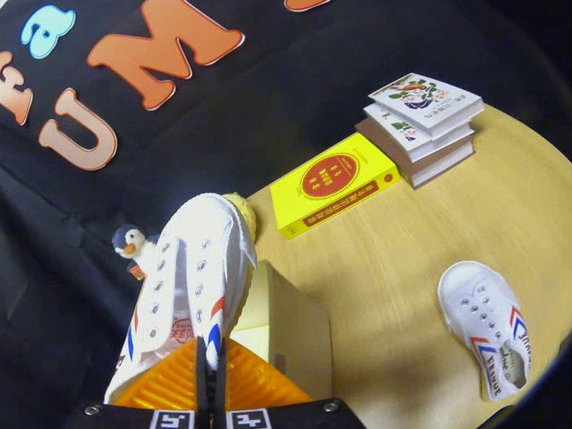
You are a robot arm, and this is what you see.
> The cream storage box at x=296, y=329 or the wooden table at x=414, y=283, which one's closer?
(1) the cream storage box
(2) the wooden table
1
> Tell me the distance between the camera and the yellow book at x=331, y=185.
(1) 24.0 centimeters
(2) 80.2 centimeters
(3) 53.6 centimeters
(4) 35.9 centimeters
3
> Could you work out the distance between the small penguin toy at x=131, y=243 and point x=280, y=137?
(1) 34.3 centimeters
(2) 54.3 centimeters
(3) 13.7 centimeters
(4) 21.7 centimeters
2
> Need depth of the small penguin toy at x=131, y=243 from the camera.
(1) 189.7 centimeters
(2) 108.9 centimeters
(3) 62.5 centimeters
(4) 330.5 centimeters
3
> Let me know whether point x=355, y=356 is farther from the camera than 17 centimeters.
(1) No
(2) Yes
2
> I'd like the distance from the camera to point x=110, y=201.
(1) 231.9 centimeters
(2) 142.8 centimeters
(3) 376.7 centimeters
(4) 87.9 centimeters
4
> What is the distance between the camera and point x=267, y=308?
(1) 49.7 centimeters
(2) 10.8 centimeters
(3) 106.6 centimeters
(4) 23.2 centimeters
4
